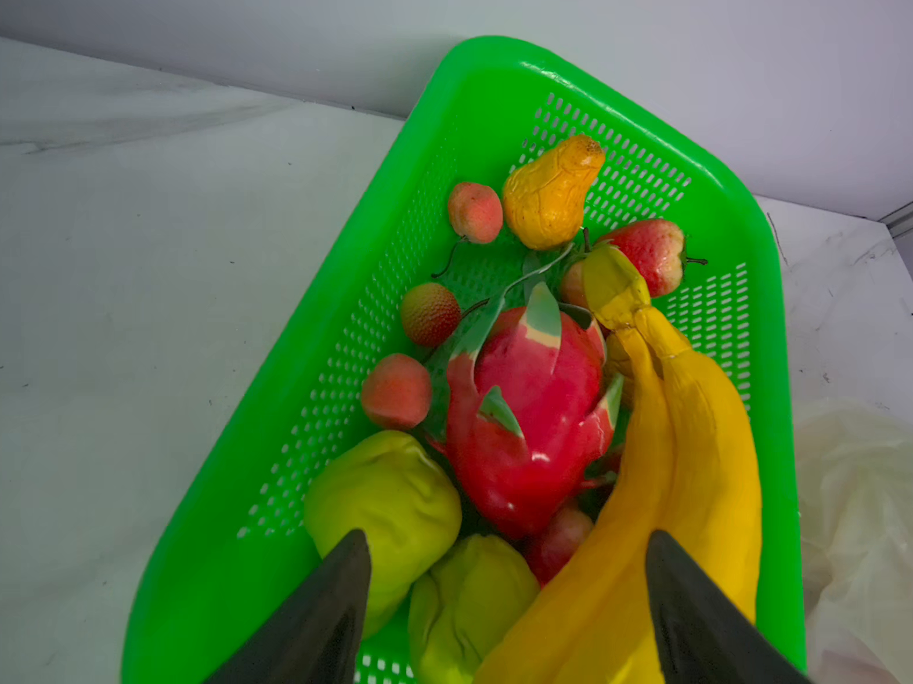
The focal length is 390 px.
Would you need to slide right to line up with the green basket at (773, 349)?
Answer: Yes
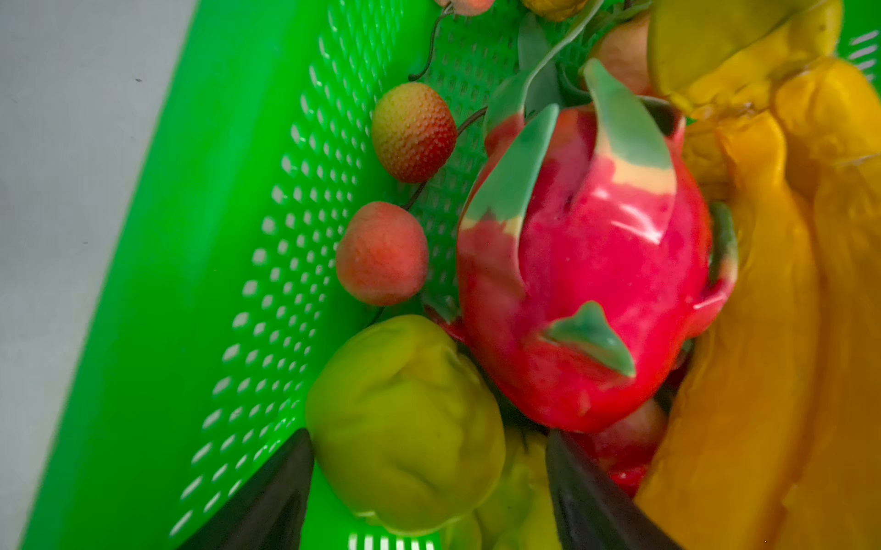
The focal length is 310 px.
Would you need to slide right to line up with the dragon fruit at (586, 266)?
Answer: Yes
